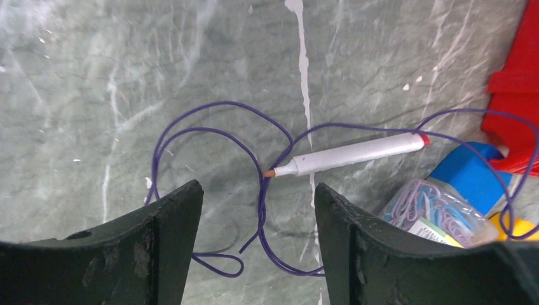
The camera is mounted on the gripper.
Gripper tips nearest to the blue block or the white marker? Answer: the white marker
